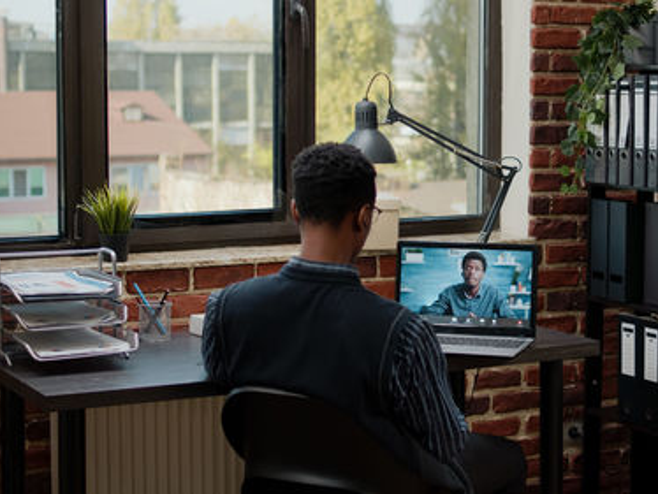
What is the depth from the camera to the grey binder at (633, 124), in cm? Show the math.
Edges: (645, 75), (643, 185)
Actual size across the line of sight ≈ 31.3 cm
Size in the image = √((645 - 643)² + (185 - 75)²) = 110 px
Focal length ≈ 1310 px
Distance = focal length · actual size / size in the image = 1310 · 31.3 / 110 = 372.8 cm
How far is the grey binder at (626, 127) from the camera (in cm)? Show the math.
Edges: (627, 85), (625, 184)
Actual size across the line of sight ≈ 28.7 cm
Size in the image = √((627 - 625)² + (184 - 85)²) = 99 px
Distance = focal length · actual size / size in the image = 1310 · 28.7 / 99 = 379.8 cm
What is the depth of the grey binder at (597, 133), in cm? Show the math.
Edges: (598, 94), (595, 182)
Actual size across the line of sight ≈ 26.1 cm
Size in the image = √((598 - 595)² + (182 - 94)²) = 88 px
Distance = focal length · actual size / size in the image = 1310 · 26.1 / 88 = 388.5 cm
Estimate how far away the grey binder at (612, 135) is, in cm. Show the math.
Edges: (612, 87), (609, 185)
Actual size across the line of sight ≈ 28.4 cm
Size in the image = √((612 - 609)² + (185 - 87)²) = 98 px
Distance = focal length · actual size / size in the image = 1310 · 28.4 / 98 = 379.6 cm
